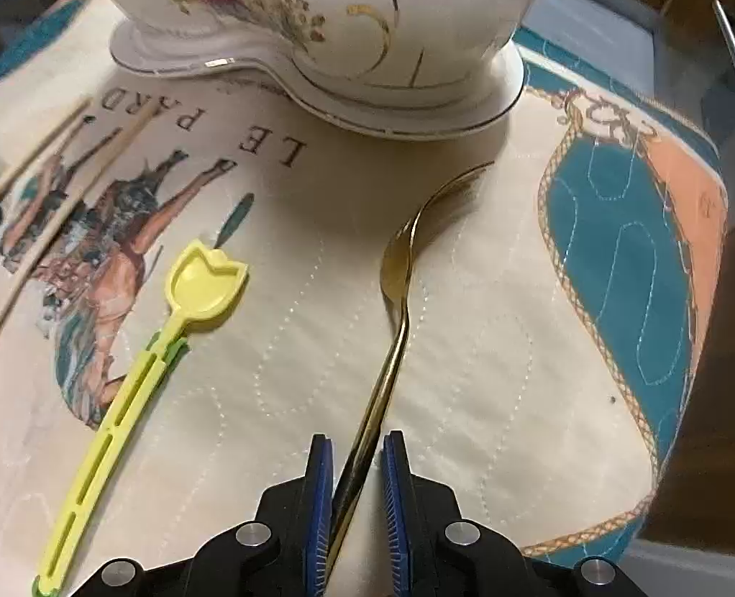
The gold fork at pixel (396, 313) appears at a camera distance of 14 centimetres.
The distance from the camera to the spot at pixel (575, 225) exceeds that to the spot at pixel (510, 526) by 4 centimetres.
Seen from the camera, of the spot at pixel (147, 231) and the spot at pixel (88, 523) the further one is the spot at pixel (147, 231).
Of the spot at pixel (28, 510) and the spot at pixel (139, 165), the one farther from the camera is the spot at pixel (139, 165).
